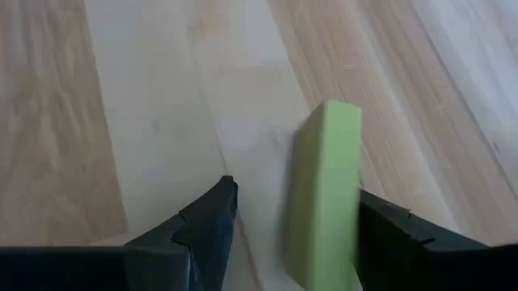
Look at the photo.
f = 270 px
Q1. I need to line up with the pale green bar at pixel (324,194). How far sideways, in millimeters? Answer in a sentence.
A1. For the fingers to line up with the pale green bar at pixel (324,194), the hand should shift 9 millimetres to the right.

